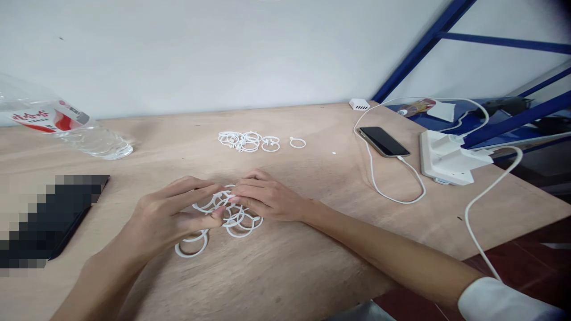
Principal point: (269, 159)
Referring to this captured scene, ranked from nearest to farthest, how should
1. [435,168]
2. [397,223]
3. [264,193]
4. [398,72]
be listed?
[264,193], [397,223], [435,168], [398,72]

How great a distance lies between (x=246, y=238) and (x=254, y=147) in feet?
0.807

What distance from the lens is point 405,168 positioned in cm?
33.2

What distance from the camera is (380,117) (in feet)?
1.615

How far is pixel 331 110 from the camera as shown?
1.671 ft

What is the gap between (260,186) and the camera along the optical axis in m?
0.205

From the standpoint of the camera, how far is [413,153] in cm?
36.5

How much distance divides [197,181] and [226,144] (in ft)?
0.614

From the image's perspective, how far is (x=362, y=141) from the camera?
0.401m

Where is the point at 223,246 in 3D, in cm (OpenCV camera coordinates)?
(-6.9, 17.3, 20.7)

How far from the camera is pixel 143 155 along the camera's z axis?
0.330 m

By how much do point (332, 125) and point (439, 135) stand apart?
271 mm

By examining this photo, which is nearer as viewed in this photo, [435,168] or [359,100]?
[435,168]

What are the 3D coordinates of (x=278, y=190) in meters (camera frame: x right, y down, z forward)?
(0.012, 0.061, 0.204)

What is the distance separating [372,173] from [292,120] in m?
0.293

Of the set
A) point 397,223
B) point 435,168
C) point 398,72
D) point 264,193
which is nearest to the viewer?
point 264,193

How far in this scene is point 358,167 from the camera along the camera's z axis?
0.328 metres

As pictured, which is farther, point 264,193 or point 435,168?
point 435,168

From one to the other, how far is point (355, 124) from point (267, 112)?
298 millimetres

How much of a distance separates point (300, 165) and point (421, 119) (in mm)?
740

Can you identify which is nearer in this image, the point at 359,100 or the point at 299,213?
the point at 299,213

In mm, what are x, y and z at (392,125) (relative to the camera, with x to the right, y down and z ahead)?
(409, -149, 461)

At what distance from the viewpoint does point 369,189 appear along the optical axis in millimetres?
287
